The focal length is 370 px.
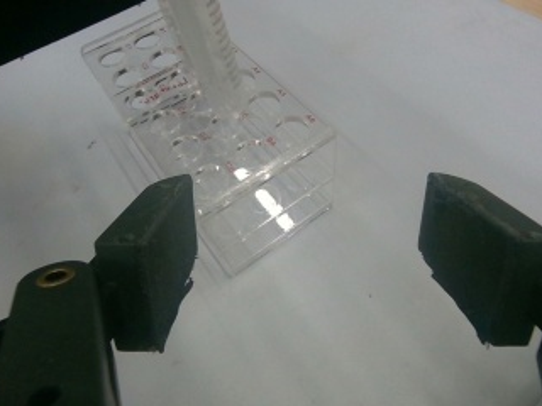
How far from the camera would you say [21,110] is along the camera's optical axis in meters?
0.315

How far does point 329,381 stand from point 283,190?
0.119 metres

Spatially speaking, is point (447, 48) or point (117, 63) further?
point (447, 48)

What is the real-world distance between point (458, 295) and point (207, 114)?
0.151 meters

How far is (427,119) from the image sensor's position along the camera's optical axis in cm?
26.6

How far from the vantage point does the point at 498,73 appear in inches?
11.11

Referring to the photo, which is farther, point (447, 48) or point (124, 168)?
point (447, 48)

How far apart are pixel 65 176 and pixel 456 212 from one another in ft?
0.888

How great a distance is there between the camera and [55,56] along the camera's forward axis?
349 millimetres

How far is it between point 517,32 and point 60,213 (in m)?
0.388

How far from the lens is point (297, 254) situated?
0.223 meters

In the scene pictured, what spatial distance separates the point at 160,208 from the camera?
0.083 metres

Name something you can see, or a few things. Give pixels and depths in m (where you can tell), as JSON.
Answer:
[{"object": "tube", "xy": [204, 51], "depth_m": 0.220}, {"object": "clear plastic rack", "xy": [263, 195]}]

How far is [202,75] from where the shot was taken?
0.211 meters

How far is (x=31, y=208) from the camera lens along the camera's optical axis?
0.856 feet

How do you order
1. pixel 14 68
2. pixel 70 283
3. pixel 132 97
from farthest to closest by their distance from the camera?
1. pixel 14 68
2. pixel 132 97
3. pixel 70 283

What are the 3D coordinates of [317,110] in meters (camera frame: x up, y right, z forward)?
(0.071, 0.036, 0.282)

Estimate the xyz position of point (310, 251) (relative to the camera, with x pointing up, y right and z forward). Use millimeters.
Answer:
(-29, 24, 223)
